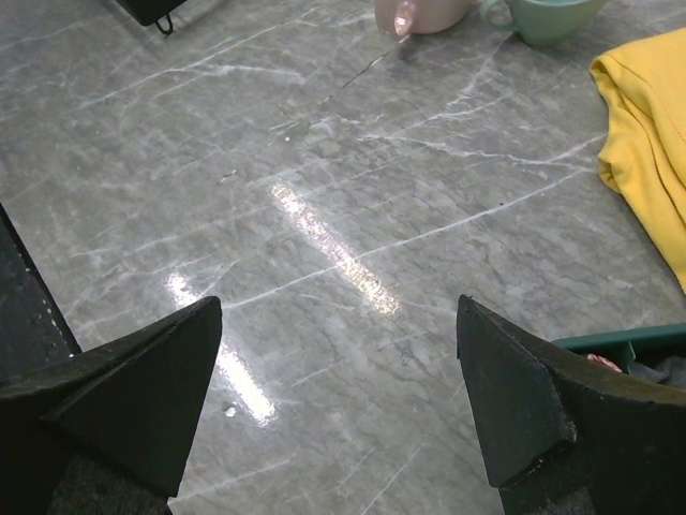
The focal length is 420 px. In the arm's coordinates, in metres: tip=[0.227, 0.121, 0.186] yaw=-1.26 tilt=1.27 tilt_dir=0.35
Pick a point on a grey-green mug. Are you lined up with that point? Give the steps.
Grey-green mug: at (543, 21)
Going straight down, the gripper lands at: (378, 372)
Error right in the image ≈ 0.154 m
Error up in the image ≈ 0.286 m
Image right, in the arm's axes = (cos(yaw), sin(yaw)) = (cos(-1.26), sin(-1.26)) = (0.306, -0.952)
Image up, in the arm's axes = (-sin(yaw), cos(yaw)) = (0.952, 0.306)
Move = error right * image right + error up * image up = 0.154 * (0.306, -0.952) + 0.286 * (0.952, 0.306) = (0.319, -0.059) m
New position = tip + move = (0.227, 0.121) + (0.319, -0.059) = (0.546, 0.062) m
Distance to move = sqrt(0.319^2 + (-0.059)^2) = 0.324 m
Lined up (within 0.02 m)? 0.324 >= 0.02, so no
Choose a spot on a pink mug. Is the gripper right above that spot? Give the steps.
Pink mug: at (401, 18)
Going straight down, the gripper lands at: (378, 372)
Error right in the image ≈ 0.032 m
Error up in the image ≈ 0.312 m
Image right, in the arm's axes = (cos(yaw), sin(yaw)) = (cos(-1.26), sin(-1.26)) = (0.306, -0.952)
Image up, in the arm's axes = (-sin(yaw), cos(yaw)) = (0.952, 0.306)
Move = error right * image right + error up * image up = 0.032 * (0.306, -0.952) + 0.312 * (0.952, 0.306) = (0.307, 0.065) m
New position = tip + move = (0.227, 0.121) + (0.307, 0.065) = (0.534, 0.186) m
Distance to move = sqrt(0.307^2 + 0.065^2) = 0.314 m
Lined up (within 0.02 m)? 0.314 >= 0.02, so no
